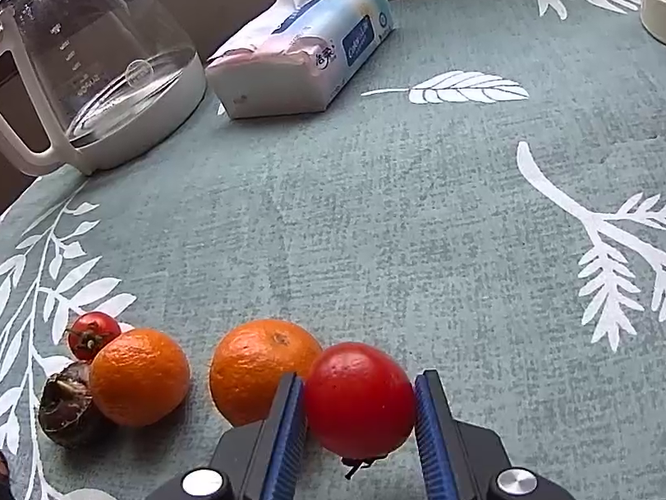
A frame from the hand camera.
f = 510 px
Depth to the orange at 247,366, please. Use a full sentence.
Measured from the camera, the orange at 247,366 is 5.6 inches away.
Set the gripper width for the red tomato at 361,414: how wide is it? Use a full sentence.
A gripper closing on the red tomato at 361,414 needs an opening of about 1.1 inches.
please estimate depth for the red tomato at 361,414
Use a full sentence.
Measured from the camera, the red tomato at 361,414 is 4.3 inches away.
